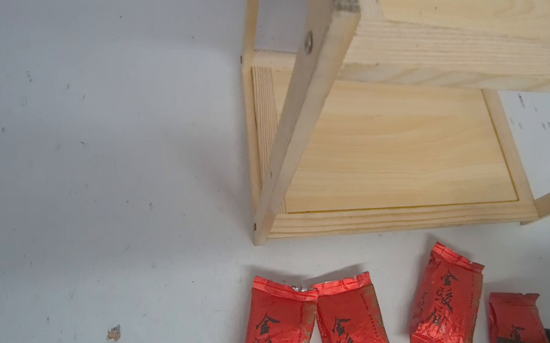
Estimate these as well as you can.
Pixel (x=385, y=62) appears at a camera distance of 0.117 metres.
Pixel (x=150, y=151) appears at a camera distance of 0.320 metres.
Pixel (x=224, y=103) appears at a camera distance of 0.354 metres.
